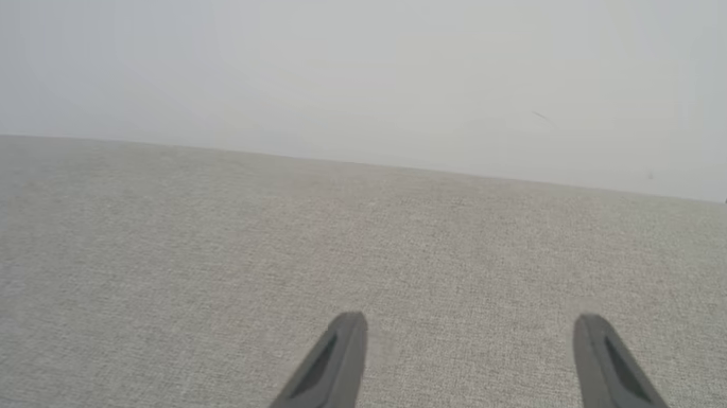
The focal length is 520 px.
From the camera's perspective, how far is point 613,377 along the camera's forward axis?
0.262 feet

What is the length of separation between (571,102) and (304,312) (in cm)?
45.9

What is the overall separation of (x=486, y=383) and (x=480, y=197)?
0.201m

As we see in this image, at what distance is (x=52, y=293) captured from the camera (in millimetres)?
325

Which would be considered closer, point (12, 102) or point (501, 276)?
point (501, 276)

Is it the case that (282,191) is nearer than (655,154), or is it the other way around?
(282,191)

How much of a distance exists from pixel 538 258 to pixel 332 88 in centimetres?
42.9

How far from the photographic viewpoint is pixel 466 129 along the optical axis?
66.1 cm

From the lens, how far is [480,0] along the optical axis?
594 millimetres

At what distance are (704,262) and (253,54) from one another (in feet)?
1.865

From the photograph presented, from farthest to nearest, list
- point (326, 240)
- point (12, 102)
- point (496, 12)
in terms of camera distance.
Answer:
point (12, 102) > point (496, 12) > point (326, 240)

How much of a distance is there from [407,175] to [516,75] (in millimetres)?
239

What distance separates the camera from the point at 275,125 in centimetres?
73.3

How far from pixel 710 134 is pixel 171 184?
57.9cm

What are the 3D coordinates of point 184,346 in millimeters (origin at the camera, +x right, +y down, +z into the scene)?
(-88, 71, 278)

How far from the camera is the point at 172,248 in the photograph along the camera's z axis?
1.169 feet

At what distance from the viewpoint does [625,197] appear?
1.384ft

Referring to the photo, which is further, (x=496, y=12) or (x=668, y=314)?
(x=496, y=12)

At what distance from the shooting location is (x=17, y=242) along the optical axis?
1.236 ft

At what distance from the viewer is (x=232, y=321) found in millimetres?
291

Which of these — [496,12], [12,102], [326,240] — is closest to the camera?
[326,240]

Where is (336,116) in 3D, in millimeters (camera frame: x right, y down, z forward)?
(-31, -112, 702)

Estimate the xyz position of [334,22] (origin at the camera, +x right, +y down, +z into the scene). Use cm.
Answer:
(-3.1, -21.4, 65.3)
